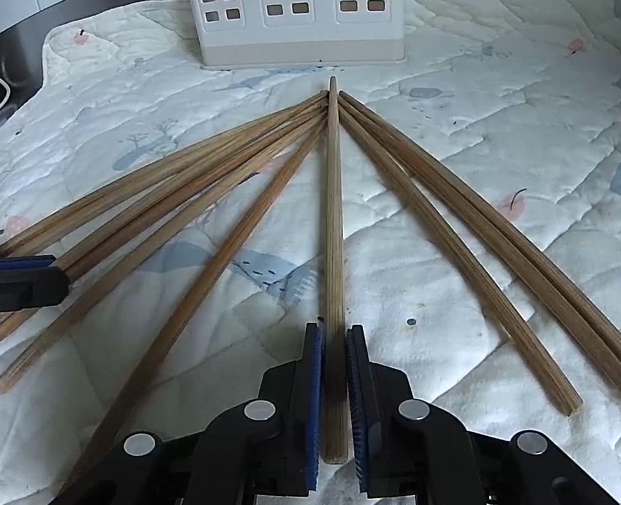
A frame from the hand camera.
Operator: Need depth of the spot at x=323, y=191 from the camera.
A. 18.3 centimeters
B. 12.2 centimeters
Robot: A. 18.3 centimeters
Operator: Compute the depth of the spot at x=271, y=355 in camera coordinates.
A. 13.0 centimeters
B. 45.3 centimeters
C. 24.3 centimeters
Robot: A. 13.0 centimeters
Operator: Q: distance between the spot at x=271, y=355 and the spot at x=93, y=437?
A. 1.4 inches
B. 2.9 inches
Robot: B. 2.9 inches
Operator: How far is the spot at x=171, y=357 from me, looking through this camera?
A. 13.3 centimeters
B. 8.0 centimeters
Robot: A. 13.3 centimeters
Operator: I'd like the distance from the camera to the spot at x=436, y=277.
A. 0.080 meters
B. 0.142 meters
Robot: B. 0.142 meters
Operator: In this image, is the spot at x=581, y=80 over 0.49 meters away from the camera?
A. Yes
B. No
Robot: B. No
